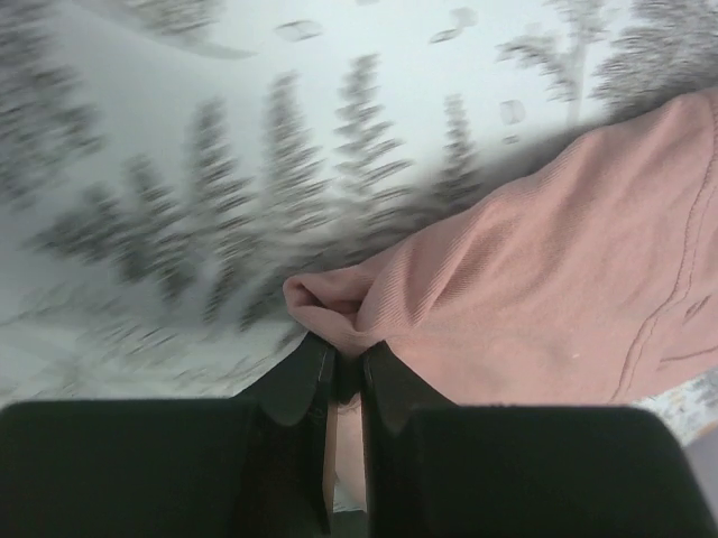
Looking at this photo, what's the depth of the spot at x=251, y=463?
46 millimetres
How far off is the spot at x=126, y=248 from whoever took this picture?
111 millimetres
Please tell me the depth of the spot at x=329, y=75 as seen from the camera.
102 millimetres
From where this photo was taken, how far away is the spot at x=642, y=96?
142 millimetres
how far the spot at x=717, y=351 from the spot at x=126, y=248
304 millimetres
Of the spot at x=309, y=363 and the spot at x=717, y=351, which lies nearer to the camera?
The spot at x=309, y=363
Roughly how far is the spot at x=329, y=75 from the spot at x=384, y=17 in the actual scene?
17 millimetres
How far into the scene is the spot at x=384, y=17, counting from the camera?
98 millimetres
